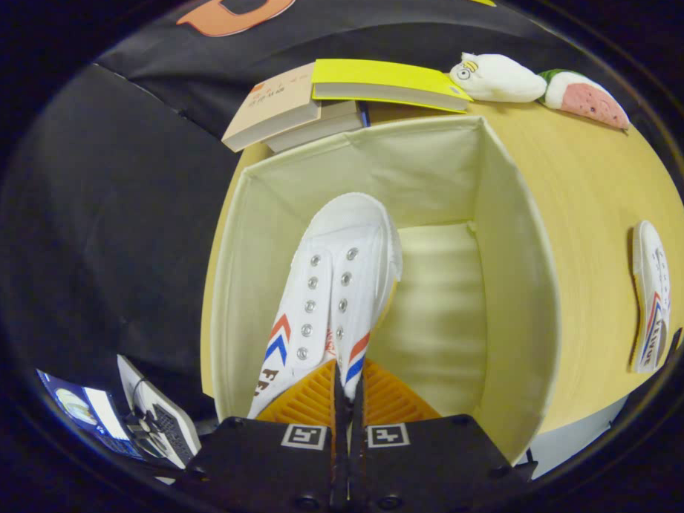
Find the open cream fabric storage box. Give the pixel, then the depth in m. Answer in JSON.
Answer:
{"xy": [521, 286], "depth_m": 0.109}

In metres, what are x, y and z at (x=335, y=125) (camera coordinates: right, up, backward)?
(-0.011, 0.216, -0.293)

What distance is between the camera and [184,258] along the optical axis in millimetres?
646

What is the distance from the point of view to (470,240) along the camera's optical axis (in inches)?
9.18

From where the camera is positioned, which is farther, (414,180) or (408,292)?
(408,292)

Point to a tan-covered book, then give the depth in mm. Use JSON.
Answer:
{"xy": [272, 104], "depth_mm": 277}

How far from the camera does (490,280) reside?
18.5 cm

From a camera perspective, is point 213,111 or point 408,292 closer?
point 408,292

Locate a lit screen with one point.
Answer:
(101,410)

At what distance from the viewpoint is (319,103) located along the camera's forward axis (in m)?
0.272

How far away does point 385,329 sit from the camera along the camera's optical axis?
23.4 cm

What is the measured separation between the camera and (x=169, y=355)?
0.589m

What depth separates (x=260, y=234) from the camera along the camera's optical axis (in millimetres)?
175

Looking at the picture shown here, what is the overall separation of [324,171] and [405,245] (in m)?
0.139

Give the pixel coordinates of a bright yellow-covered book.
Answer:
[387, 83]

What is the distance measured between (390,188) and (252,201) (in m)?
0.111

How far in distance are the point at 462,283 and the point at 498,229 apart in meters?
0.094

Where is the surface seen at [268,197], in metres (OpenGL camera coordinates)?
(-0.060, 0.055, -0.184)

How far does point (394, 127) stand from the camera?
12.4 centimetres

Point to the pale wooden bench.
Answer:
(587, 211)

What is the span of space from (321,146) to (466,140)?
3.85 inches

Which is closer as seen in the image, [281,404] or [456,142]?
[281,404]
